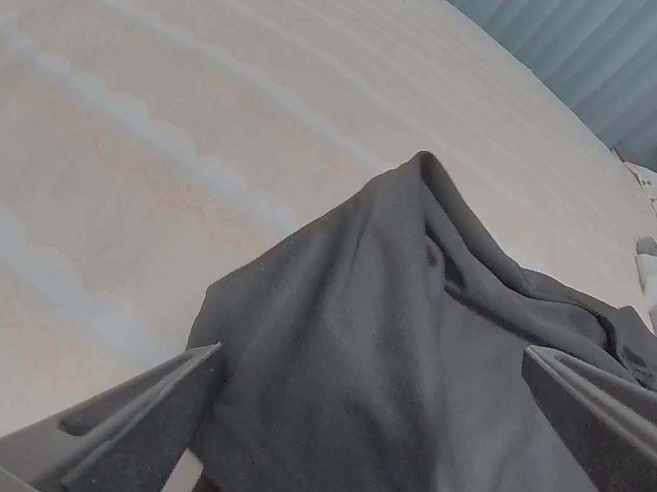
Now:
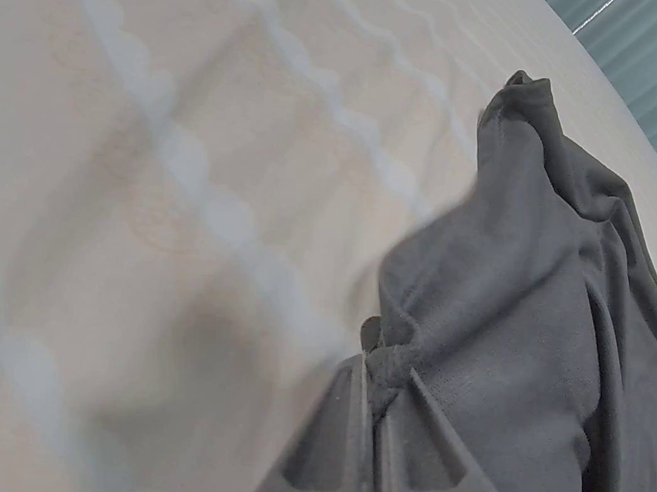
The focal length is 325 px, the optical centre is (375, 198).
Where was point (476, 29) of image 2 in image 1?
out of view
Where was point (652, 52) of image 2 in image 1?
out of view
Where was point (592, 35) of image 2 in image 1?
out of view
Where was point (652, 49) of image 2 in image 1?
out of view
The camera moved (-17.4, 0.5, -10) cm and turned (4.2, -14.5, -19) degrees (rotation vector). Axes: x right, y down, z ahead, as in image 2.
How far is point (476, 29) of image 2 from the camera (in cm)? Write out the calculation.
In image 1: out of view, so can't triangulate
Depth ≈ 33.0 cm
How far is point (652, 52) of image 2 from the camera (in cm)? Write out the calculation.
In image 1: out of view, so can't triangulate
Depth ≈ 102.6 cm
